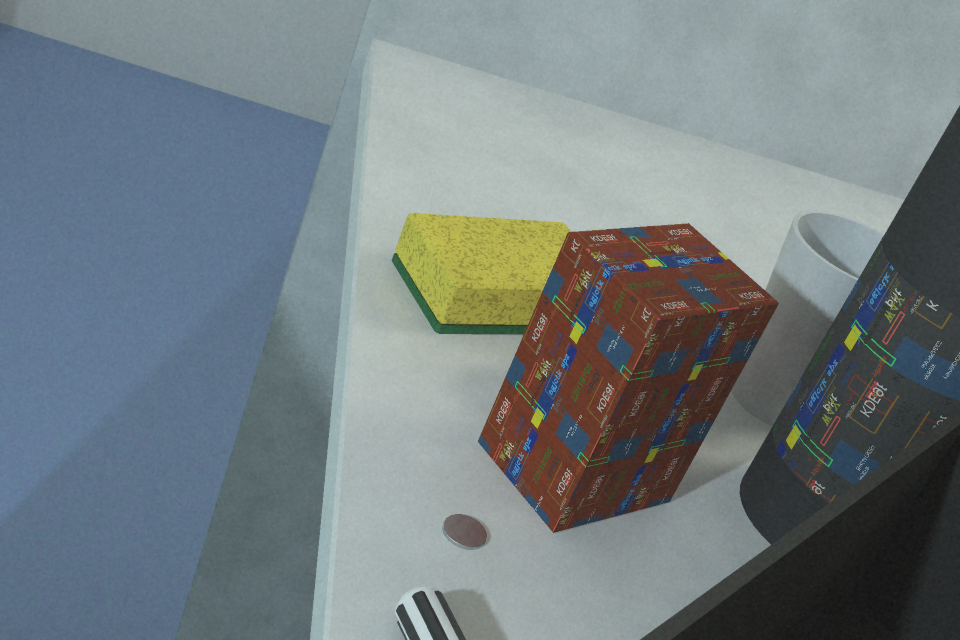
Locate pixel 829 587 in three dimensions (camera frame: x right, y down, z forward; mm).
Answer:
(153, 117, 577)

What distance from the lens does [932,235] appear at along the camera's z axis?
1.886ft

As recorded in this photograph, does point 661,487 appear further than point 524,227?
No

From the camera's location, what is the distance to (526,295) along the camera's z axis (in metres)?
0.724

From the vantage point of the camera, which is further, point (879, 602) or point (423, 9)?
point (423, 9)

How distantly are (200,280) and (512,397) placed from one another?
5.864ft

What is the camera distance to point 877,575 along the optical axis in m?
0.629

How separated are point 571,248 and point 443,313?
142mm

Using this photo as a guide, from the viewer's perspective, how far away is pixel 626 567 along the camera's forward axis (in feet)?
2.000

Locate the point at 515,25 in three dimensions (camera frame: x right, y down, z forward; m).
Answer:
(0.027, -0.228, 1.022)

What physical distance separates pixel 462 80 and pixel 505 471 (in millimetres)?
459

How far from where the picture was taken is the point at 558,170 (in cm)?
93.8

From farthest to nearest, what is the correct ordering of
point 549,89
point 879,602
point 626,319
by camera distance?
point 549,89
point 879,602
point 626,319

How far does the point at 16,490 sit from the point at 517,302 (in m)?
1.272

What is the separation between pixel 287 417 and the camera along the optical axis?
1227mm

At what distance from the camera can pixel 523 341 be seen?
0.615 m

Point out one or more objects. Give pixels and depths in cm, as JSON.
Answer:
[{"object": "sponge", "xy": [477, 270], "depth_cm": 71.7}]

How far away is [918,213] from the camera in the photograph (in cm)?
58.4
